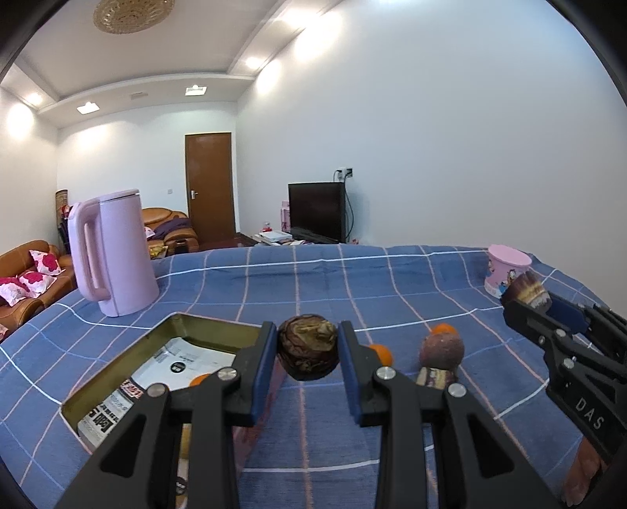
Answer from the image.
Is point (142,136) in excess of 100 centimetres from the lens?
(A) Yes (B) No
(A) Yes
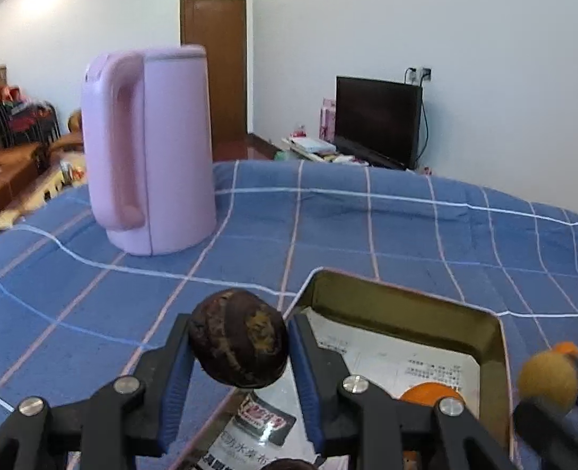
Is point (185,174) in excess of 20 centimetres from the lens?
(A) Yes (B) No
(A) Yes
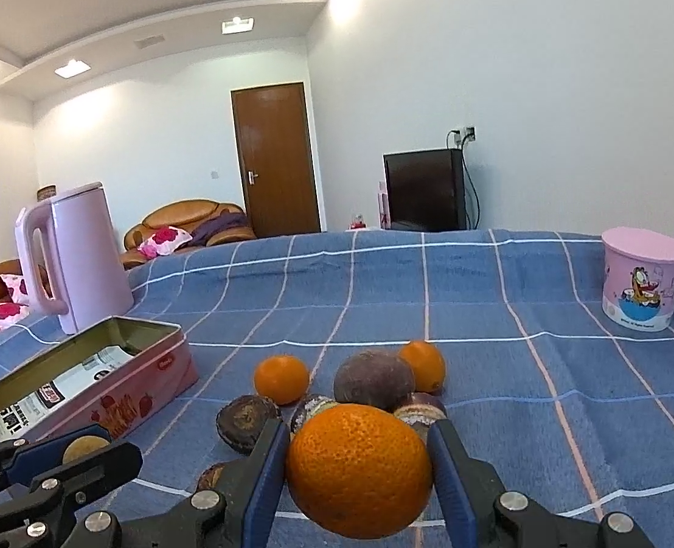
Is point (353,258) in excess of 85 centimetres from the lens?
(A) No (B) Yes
(A) No
